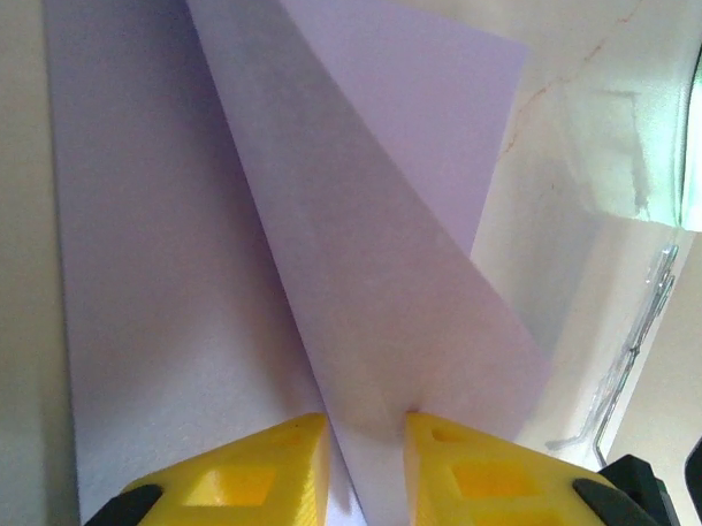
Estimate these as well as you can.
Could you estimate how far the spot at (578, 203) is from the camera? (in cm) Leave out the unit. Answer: 19.6
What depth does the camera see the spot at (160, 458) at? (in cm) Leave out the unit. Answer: 7.8
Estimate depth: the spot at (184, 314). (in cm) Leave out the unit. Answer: 7.3
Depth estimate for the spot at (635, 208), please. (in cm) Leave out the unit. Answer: 27.8
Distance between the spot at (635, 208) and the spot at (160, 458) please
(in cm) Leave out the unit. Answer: 29.9
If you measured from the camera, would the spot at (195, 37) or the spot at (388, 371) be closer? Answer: spot at (195, 37)
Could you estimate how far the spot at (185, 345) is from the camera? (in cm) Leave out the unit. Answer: 7.5
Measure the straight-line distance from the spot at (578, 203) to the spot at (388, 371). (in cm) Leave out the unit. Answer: 15.0
